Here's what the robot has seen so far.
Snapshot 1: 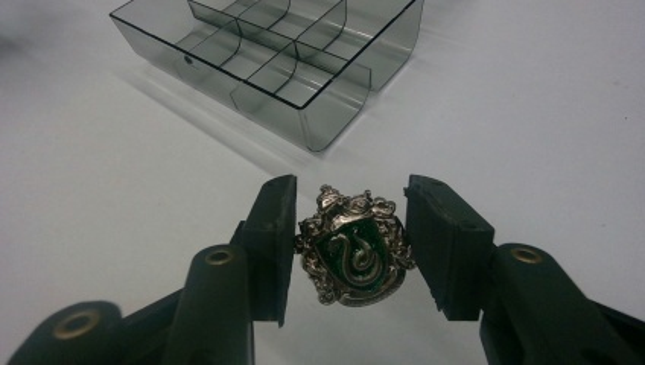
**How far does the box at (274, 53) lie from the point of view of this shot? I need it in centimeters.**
approx. 24 centimeters

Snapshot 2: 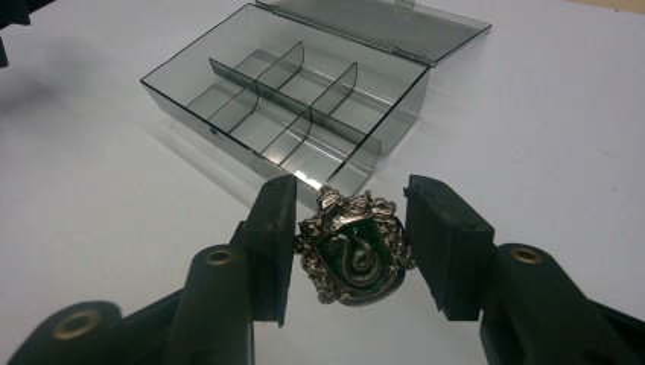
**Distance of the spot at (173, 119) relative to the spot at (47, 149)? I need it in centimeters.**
approx. 11 centimeters

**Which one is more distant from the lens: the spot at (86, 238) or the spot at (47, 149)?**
the spot at (47, 149)

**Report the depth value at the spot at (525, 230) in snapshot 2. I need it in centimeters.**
approx. 20 centimeters

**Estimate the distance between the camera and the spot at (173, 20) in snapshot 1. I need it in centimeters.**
approx. 27 centimeters

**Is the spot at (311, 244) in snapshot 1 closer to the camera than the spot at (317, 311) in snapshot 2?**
yes

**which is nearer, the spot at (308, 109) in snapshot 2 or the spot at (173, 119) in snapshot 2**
the spot at (308, 109) in snapshot 2

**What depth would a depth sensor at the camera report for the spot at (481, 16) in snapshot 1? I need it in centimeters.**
approx. 25 centimeters

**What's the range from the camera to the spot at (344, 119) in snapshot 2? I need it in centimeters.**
approx. 26 centimeters

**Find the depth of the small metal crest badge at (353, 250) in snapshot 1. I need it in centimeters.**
approx. 9 centimeters

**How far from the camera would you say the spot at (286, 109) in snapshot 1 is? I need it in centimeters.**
approx. 16 centimeters

